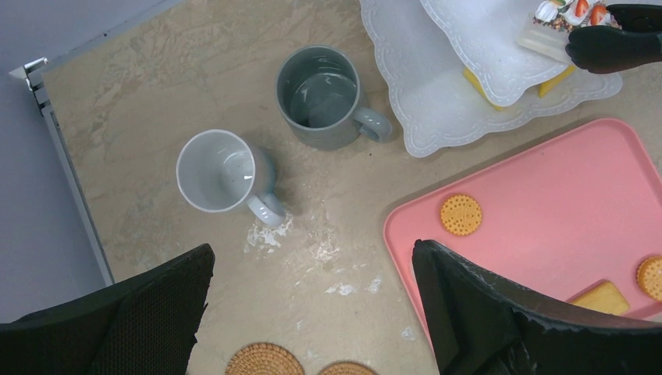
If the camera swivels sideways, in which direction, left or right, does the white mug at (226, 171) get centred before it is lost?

Left

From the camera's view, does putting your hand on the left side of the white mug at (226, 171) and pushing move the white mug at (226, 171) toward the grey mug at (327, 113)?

Yes

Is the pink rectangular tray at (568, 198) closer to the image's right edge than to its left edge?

Yes

